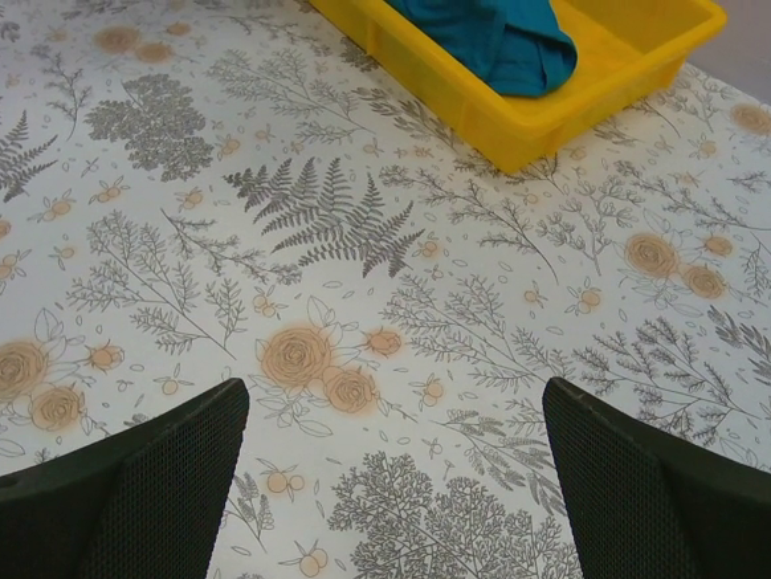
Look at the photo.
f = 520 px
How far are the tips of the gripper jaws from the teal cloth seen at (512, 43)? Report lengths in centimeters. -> The fingertips are 39.9 centimeters from the teal cloth seen at (512, 43).
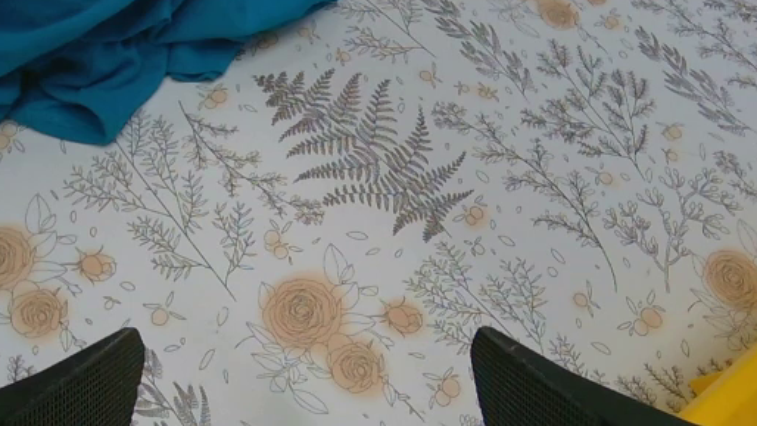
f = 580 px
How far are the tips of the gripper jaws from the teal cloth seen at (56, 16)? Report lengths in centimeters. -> The fingertips are 25.9 centimeters from the teal cloth seen at (56, 16).
